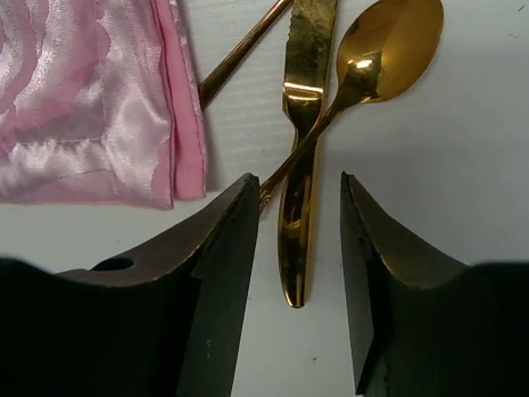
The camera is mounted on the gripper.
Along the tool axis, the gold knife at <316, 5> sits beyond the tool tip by 7.7 cm.
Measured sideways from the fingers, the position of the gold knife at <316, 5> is 0.5 cm right.
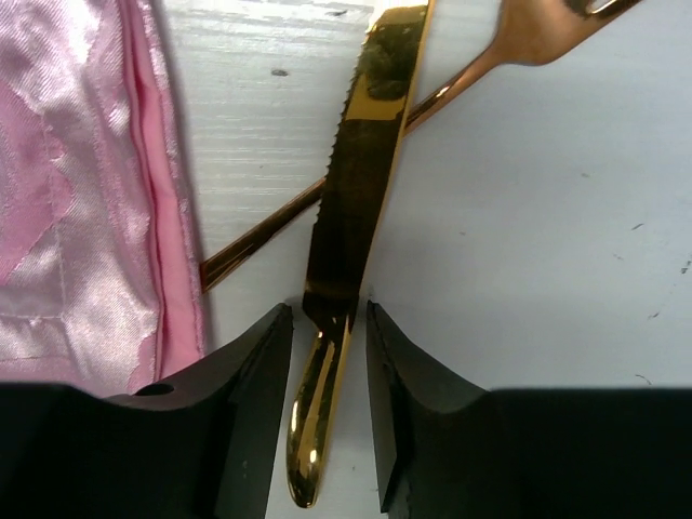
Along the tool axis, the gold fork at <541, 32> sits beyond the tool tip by 3.5 cm.
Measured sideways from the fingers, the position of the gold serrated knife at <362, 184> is 1.1 cm right.
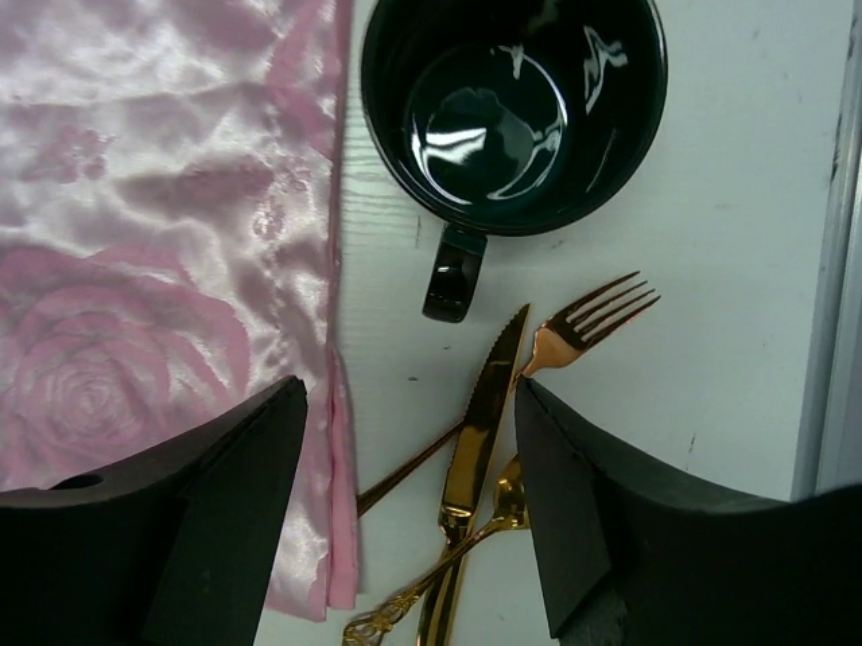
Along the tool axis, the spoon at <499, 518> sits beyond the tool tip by 1.3 cm.
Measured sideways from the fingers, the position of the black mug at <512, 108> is 4.1 cm right.
